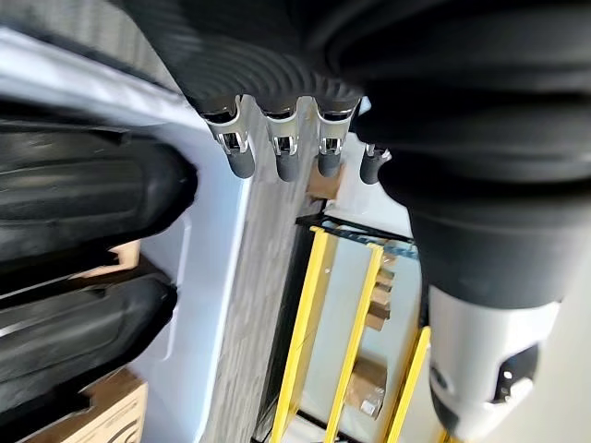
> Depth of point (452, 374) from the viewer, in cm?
Seen from the camera, point (452, 374) lies at a depth of 6.8 cm.
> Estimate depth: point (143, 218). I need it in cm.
The z-distance from the camera to point (143, 218) is 36.6 cm.
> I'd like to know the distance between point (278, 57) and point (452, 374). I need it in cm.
Going straight from point (278, 57) to point (452, 374) covers 8.8 cm.
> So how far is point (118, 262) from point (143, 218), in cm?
A straight line from point (118, 262) to point (143, 218) would be 6.1 cm long.
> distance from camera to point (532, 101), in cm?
Point (532, 101) has a depth from the camera of 4.3 cm.
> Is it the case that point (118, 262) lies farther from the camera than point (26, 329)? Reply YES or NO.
YES
